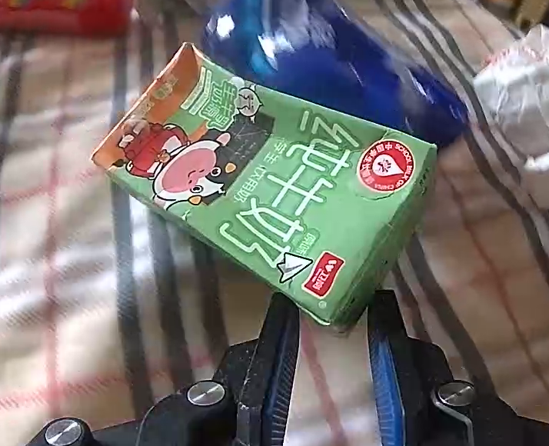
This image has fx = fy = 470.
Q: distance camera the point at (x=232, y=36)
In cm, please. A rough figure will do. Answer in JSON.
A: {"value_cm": 17}
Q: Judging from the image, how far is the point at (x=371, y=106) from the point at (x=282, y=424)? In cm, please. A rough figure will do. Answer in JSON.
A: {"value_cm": 11}
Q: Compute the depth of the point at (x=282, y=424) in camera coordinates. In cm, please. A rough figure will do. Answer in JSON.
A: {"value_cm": 9}
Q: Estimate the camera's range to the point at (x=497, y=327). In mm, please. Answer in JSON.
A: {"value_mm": 152}
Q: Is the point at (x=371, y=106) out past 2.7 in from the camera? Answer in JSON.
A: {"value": true}
